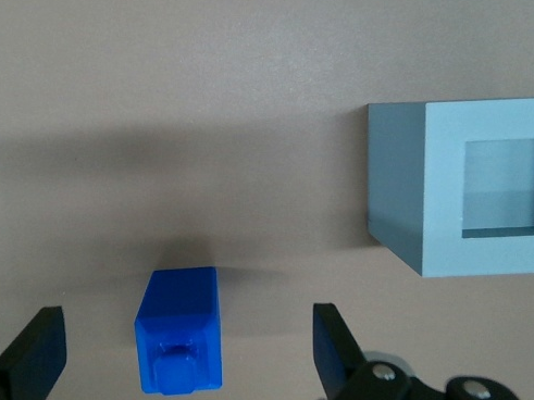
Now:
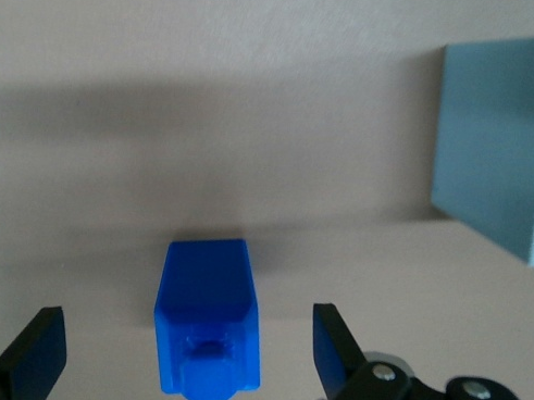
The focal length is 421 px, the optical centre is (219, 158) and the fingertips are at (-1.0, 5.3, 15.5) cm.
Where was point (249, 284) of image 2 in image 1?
[214, 300]
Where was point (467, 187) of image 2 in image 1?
[386, 218]
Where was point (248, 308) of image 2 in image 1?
[209, 318]
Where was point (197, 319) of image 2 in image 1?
[168, 328]
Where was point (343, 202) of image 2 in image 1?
[294, 233]
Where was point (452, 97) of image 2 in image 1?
[375, 146]
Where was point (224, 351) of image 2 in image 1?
[189, 353]
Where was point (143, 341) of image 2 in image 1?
[129, 358]
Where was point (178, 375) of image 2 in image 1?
[153, 374]
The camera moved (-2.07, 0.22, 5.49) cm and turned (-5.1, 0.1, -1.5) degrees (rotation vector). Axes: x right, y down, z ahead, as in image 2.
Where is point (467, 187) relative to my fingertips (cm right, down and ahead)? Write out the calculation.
In image 1: (386, 218)
Lens distortion: small
With the camera's turn undone = (386, 218) rotated by (5.1, -0.1, 1.5) degrees = (383, 184)
Shift in x = 383 − 467 = -84 px
Pixels from centre = 383 − 219 = 164 px
Depth = (focal length × move right − pixels from centre × move ahead) ÷ shift = (421 × (-2.07) − 164 × 5.49) ÷ (-84) = (-871.47 − 900.36) ÷ (-84) = -1771.83 ÷ (-84) = 21.1 cm
Right of the camera ≈ 12.6 cm
Down from the camera ≈ 1.5 cm
Offset = (right, down, depth) − fingertips = (12.6, 1.5, 21.1) − (-1.0, 5.3, 15.5) = (13.6, -3.8, 5.6) cm
Between the fingers? no
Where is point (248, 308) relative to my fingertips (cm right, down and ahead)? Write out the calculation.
In image 1: (209, 318)
Lens distortion: small
With the camera's turn undone = (209, 318) rotated by (5.1, -0.1, 1.5) degrees = (205, 276)
Shift in x = 205 − 248 = -43 px
Pixels from centre = 205 − 219 = -14 px
Depth = (focal length × move right − pixels from centre × move ahead) ÷ shift = (421 × (-2.07) − (-14) × 5.49) ÷ (-43) = (-871.47 − (-76.86)) ÷ (-43) = -794.61 ÷ (-43) = 18.5 cm
Right of the camera = (x − centre x) × depth ÷ focal length = (248 − 219) × 18.5 ÷ 421 = 1.3 cm
Down from the camera = (y − centre y) × depth ÷ focal length = (308 − 158) × 18.5 ÷ 421 = 6.6 cm
Offset = (right, down, depth) − fingertips = (1.3, 6.6, 18.5) − (-1.0, 5.3, 15.5) = (2.3, 1.3, 3.0) cm
Between the fingers? no
